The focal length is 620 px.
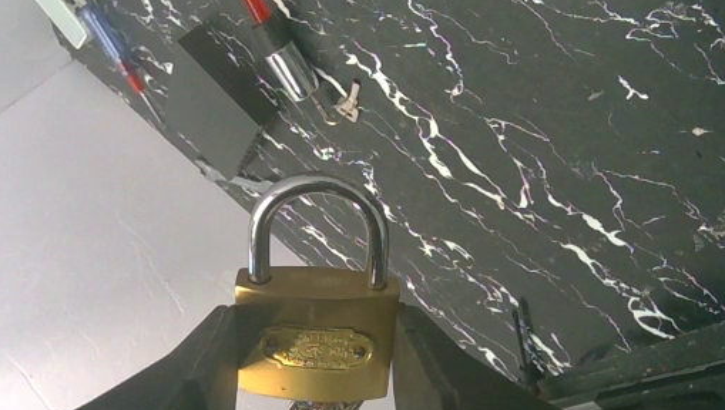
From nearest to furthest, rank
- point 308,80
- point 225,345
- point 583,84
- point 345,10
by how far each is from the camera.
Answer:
1. point 225,345
2. point 583,84
3. point 345,10
4. point 308,80

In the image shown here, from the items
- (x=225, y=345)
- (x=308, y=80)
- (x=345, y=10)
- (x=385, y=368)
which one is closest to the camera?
(x=225, y=345)

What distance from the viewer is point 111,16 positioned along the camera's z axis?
2.090 feet

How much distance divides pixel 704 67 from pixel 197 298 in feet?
2.099

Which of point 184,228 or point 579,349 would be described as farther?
point 184,228

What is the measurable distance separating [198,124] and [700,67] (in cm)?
45.7

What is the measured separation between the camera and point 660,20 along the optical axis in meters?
0.266

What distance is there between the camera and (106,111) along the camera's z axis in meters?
0.847

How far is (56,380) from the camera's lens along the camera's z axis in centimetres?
69.8

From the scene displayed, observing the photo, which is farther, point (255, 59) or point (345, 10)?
point (255, 59)

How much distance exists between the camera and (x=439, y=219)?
48.7 cm

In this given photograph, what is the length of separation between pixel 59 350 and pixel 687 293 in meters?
0.665

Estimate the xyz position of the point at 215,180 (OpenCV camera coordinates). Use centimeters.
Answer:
(-18.5, -3.1, 76.9)

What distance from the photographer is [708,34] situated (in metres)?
0.257

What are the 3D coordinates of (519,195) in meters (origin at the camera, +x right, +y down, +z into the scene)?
(0.100, -0.005, 0.403)

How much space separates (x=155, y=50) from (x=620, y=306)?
1.603ft

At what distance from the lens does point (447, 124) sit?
1.317ft

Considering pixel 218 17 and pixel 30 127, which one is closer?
pixel 218 17

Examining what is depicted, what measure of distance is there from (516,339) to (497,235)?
133 mm

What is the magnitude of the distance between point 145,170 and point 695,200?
0.688 meters

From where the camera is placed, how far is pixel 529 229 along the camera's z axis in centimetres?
42.0

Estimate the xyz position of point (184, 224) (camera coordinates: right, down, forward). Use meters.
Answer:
(-0.236, 0.026, 0.806)

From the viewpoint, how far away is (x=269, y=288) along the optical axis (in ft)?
0.451
